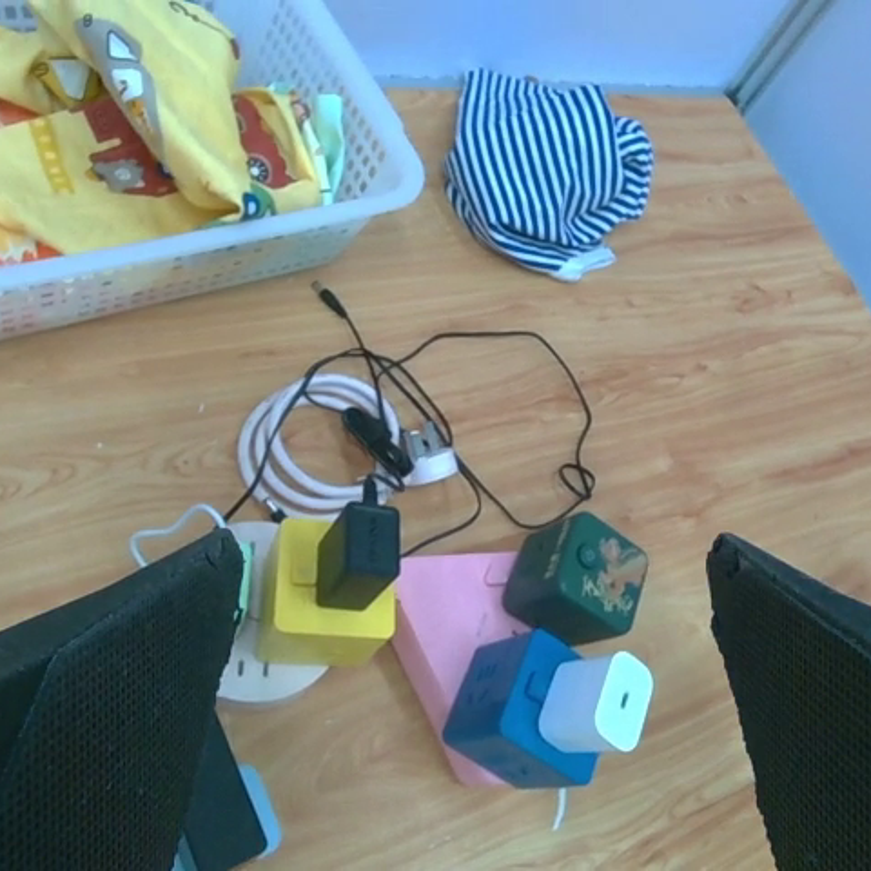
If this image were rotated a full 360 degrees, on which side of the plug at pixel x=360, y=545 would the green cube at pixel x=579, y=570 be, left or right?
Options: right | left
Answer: right
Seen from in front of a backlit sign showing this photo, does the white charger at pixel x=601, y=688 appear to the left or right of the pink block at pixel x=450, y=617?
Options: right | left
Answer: right
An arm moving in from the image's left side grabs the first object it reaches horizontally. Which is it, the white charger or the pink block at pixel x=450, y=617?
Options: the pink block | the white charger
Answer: the pink block
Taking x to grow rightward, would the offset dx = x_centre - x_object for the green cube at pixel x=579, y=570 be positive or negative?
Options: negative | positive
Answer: negative
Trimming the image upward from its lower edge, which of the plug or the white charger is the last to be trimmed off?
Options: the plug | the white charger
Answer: the plug
